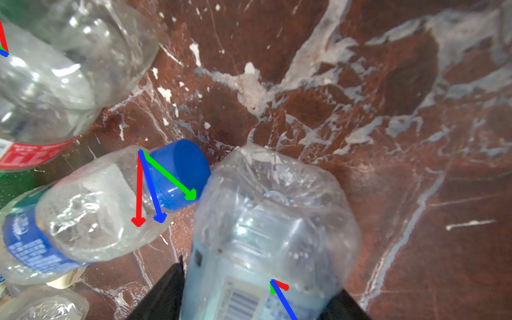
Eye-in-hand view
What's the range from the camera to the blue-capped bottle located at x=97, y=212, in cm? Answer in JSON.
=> {"answer_cm": 8.4}
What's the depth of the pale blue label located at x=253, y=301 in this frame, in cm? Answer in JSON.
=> {"answer_cm": 6.6}
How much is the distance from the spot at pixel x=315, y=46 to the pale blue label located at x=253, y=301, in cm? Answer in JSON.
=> {"answer_cm": 9.8}
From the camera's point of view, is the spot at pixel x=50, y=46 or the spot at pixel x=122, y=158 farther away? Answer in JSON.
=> {"answer": "spot at pixel x=122, y=158"}
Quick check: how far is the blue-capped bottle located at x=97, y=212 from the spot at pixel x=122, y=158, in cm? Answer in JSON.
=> {"answer_cm": 2.6}
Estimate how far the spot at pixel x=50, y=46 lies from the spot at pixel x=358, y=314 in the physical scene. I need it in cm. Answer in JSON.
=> {"answer_cm": 12.8}
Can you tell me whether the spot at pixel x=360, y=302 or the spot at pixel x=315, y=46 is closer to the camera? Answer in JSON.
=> {"answer": "spot at pixel x=315, y=46"}
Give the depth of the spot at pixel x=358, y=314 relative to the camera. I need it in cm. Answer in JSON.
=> {"answer_cm": 6.4}
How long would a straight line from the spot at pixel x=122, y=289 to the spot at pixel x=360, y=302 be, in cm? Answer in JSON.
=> {"answer_cm": 21.7}
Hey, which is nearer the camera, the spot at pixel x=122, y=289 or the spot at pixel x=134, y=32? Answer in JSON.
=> {"answer": "spot at pixel x=134, y=32"}
